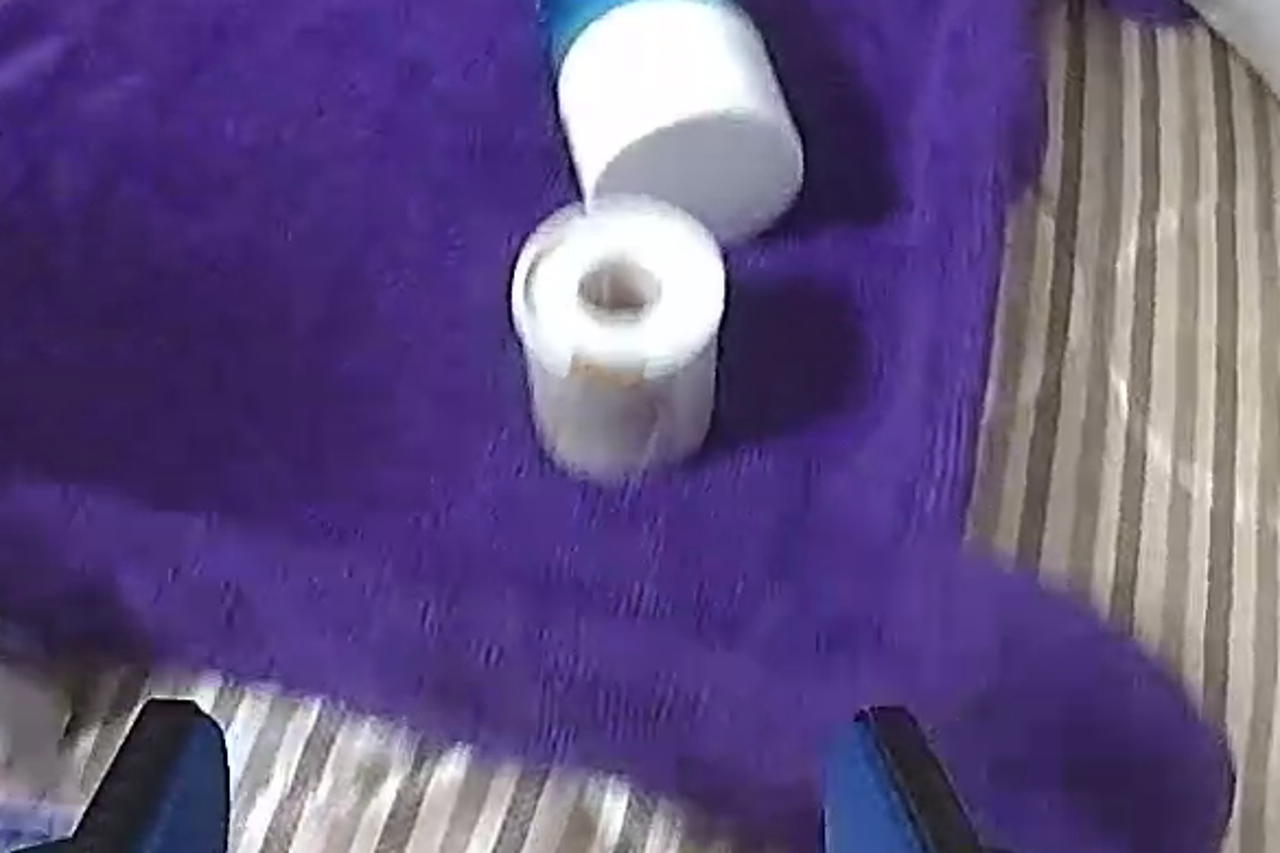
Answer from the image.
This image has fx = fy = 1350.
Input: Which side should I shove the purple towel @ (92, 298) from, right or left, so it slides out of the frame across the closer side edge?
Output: Right
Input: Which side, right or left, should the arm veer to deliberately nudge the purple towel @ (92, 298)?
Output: Left
